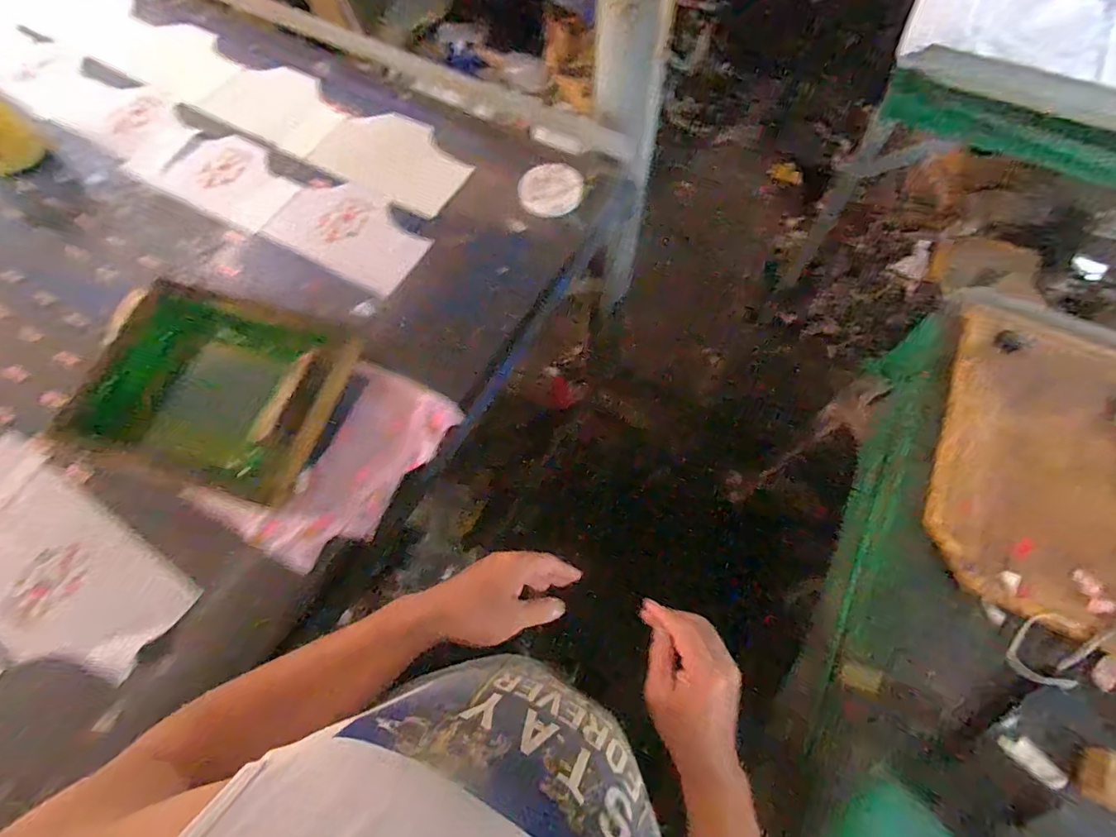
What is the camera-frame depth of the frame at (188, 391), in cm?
64.9
